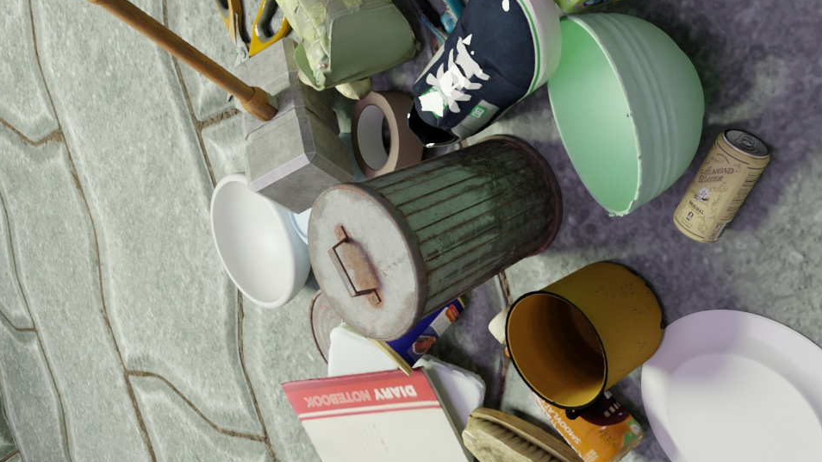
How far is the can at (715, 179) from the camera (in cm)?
57.9
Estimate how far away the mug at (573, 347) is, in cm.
67.0
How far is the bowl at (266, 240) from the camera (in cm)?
100.3
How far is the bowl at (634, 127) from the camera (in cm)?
57.6
